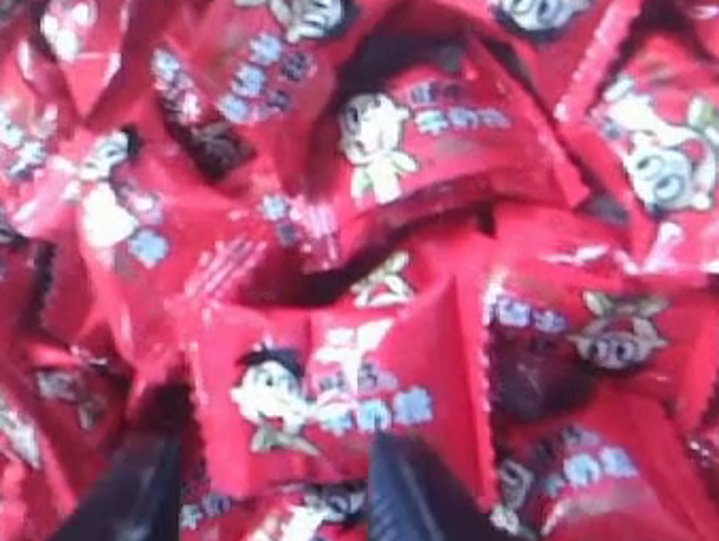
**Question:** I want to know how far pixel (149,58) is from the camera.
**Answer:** Around 15.8 centimetres.

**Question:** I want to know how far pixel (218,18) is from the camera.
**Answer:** Around 13.4 centimetres.

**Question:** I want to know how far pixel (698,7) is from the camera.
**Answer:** Around 13.7 centimetres.

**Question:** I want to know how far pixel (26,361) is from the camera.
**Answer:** Around 16.2 centimetres.

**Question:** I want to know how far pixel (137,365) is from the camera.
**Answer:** Around 15.1 centimetres.

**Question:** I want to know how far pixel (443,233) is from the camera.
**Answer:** Around 14.8 centimetres.

